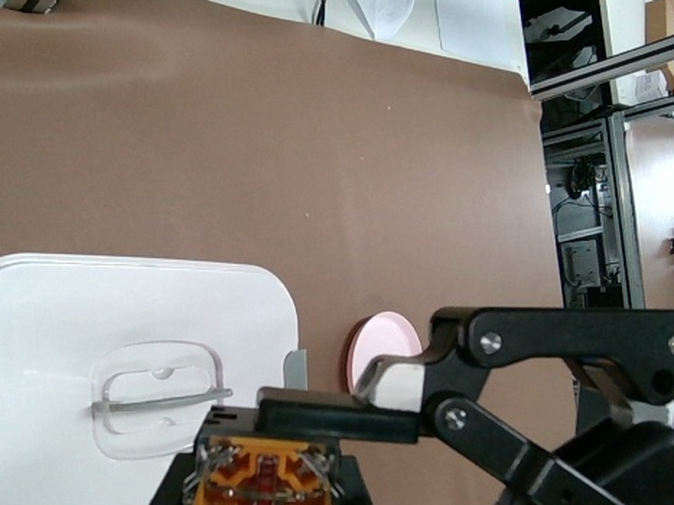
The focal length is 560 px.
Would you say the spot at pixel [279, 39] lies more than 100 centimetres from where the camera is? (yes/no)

No.

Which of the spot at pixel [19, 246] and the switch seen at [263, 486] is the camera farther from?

The spot at pixel [19, 246].

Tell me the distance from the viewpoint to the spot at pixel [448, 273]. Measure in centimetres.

107.7 centimetres.

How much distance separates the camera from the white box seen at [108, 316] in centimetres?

43.3 centimetres.

